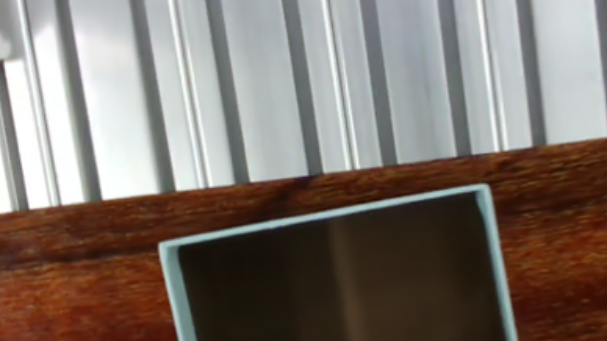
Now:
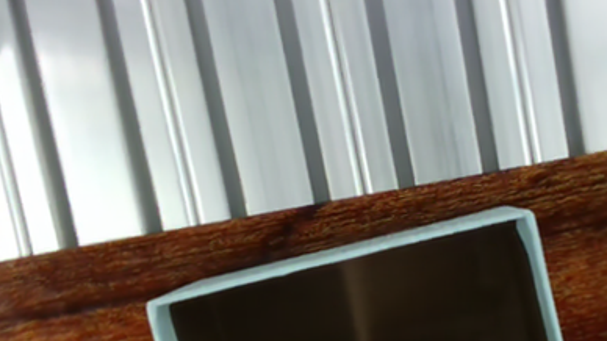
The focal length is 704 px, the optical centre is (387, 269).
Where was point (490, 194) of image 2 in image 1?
[462, 176]
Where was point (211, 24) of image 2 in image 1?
[228, 14]
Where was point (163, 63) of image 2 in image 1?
[184, 45]
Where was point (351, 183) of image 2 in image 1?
[341, 159]
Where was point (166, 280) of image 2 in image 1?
[176, 233]
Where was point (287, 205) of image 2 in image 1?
[284, 175]
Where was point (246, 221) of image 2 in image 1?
[248, 187]
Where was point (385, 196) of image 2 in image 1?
[370, 172]
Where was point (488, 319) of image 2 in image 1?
[454, 285]
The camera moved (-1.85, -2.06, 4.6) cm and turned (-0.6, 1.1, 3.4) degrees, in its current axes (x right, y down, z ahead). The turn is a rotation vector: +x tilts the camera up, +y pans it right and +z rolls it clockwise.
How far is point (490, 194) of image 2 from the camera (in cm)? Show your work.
Same point in image 1: (462, 176)
Lens distortion: small
Corrected for the turn = (462, 176) rotated by (0.6, -1.1, -3.4) degrees = (443, 165)
Shift in x = 443 - 490 = -47 px
Pixels from centre = 443 - 387 = 56 px
Depth = (focal length * move right - pixels from centre * move ahead) / shift = (704 * (-1.85) - 56 * 4.6) / (-47) = (-1302.4 - 257.6) / (-47) = -1560 / (-47) = 33.2 cm
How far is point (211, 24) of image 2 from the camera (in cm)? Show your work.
Same point in image 1: (228, 14)
Lens distortion: small
Corrected for the turn = (228, 14) rotated by (0.6, -1.1, -3.4) degrees = (198, 15)
Shift in x = 198 - 211 = -13 px
Pixels from centre = 198 - 387 = -189 px
Depth = (focal length * move right - pixels from centre * move ahead) / shift = (704 * (-1.85) - (-189) * 4.6) / (-13) = (-1302.4 - (-869.4)) / (-13) = -433 / (-13) = 33.3 cm
